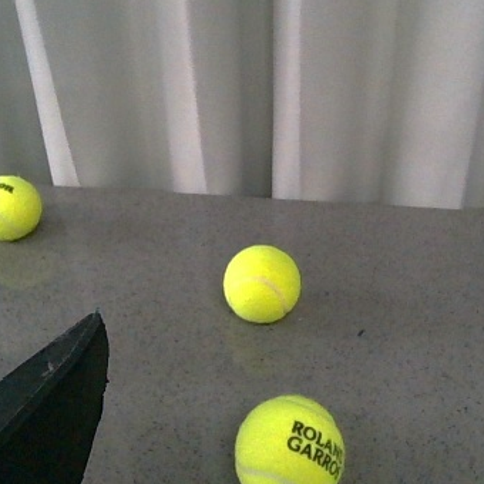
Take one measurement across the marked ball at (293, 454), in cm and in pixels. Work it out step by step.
Actual span: about 6.7 cm
Opposite edges: (235, 454), (345, 454)
Span in the image = 345 - 235 = 110 px
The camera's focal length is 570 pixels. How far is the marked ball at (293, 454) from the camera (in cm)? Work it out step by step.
Depth = focal length * actual span / span in the image = 570 * 6.7 / 110 = 34.7 cm
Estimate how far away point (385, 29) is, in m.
0.615
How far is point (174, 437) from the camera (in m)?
0.402
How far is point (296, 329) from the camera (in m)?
0.500
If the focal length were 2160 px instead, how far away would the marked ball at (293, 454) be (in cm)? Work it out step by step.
Depth = focal length * actual span / span in the image = 2160 * 6.7 / 110 = 131.6 cm
